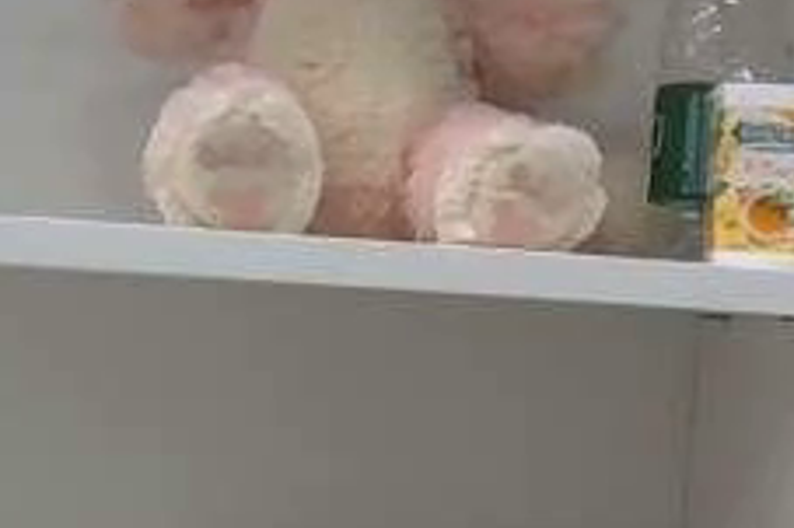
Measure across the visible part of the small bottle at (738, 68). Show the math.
Actual span ≈ 5.4 cm
Opposite edges: (663, 60), (781, 74)
Span in the image = √((781 - 663)² + (74 - 60)²) = 119 px
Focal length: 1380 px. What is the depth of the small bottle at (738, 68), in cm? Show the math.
Distance = focal length · actual span / span in the image = 1380 · 5.4 / 119 = 62.6 cm
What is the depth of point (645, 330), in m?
0.776
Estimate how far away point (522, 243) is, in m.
0.569
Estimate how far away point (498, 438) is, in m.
0.774
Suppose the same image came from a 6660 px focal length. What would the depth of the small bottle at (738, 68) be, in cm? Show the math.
Distance = focal length · actual span / span in the image = 6660 · 5.4 / 119 = 302.2 cm
